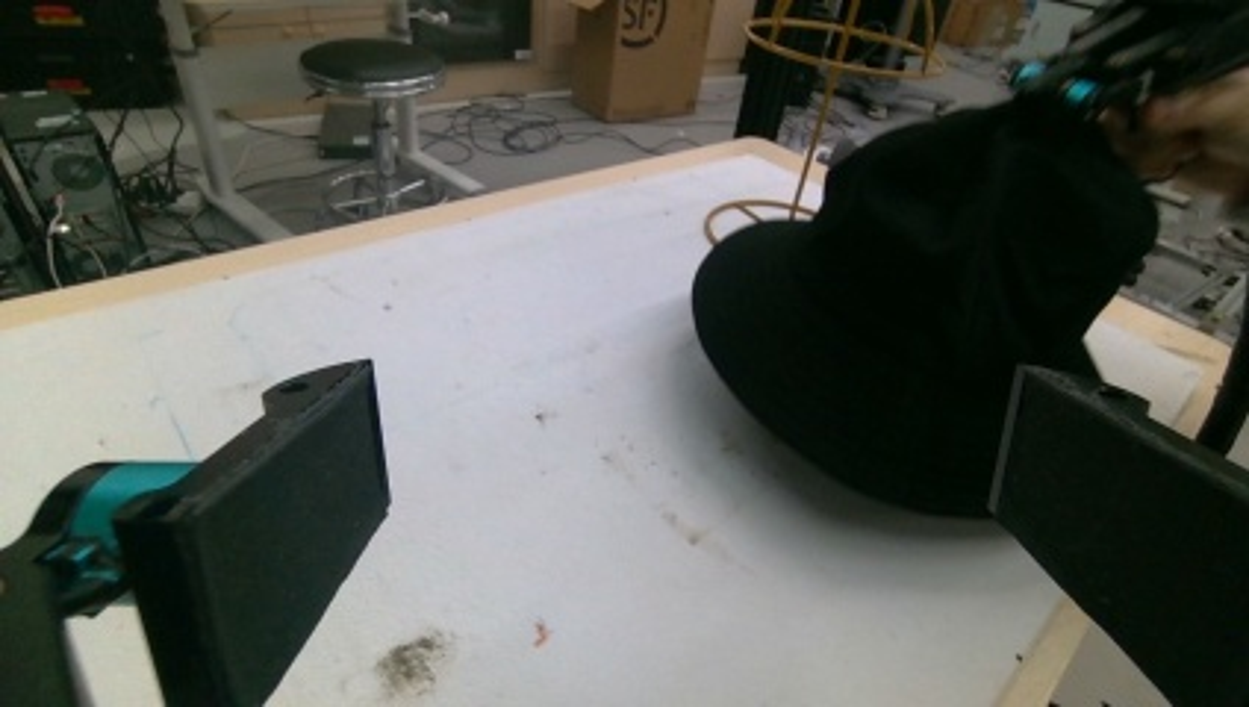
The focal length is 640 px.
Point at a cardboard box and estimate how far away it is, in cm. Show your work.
Location: (640, 51)
Endpoints: (575, 60), (702, 60)
Size in pixels = 702 - 575 = 127 px
Physical size ≈ 58.1 cm
Depth = focal length · physical size / size in pixels = 640 · 58.1 / 127 = 292.8 cm
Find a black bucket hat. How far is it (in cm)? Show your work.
Location: (873, 310)
Endpoints: (795, 449), (1061, 111)
Size in pixels = √((1061 - 795)² + (449 - 111)²) = 430 px
Physical size ≈ 22.0 cm
Depth = focal length · physical size / size in pixels = 640 · 22.0 / 430 = 32.7 cm
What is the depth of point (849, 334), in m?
0.363
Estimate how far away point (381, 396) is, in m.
0.392
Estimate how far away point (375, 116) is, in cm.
160.3
